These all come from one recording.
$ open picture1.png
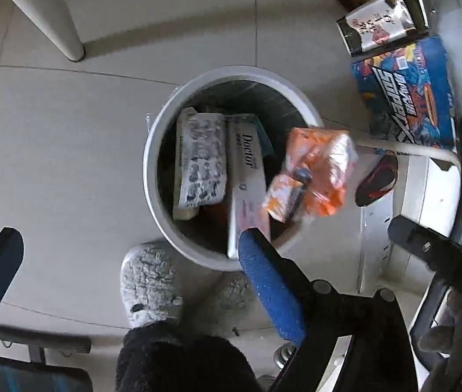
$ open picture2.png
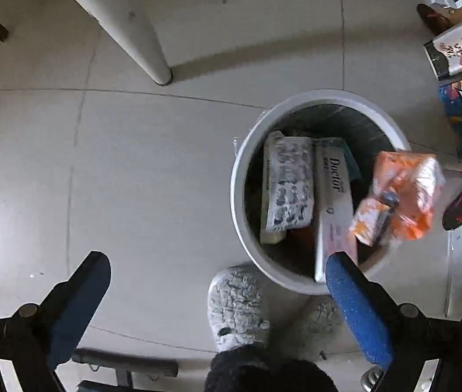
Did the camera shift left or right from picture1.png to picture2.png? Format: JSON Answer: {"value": "left"}
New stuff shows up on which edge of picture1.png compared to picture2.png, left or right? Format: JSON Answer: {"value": "right"}
